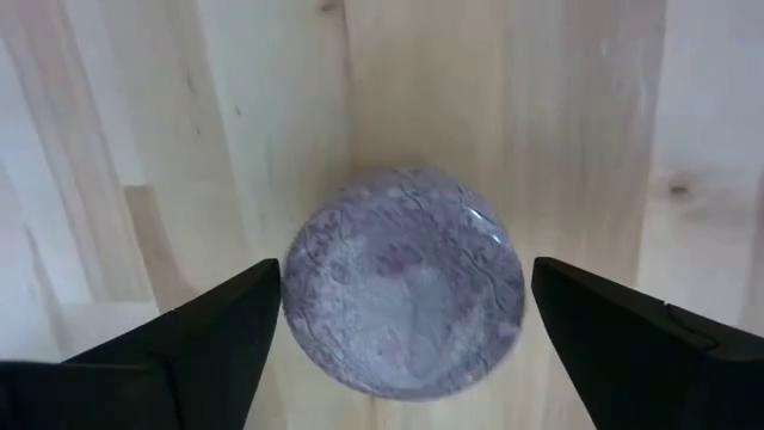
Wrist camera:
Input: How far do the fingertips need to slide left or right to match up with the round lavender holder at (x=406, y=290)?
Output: Left: 0.004 meters
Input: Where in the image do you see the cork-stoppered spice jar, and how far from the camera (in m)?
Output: I don't see the cork-stoppered spice jar anywhere in the frame.
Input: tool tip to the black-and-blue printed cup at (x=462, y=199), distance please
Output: This image doesn't seem to have a black-and-blue printed cup in it.
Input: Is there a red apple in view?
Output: No
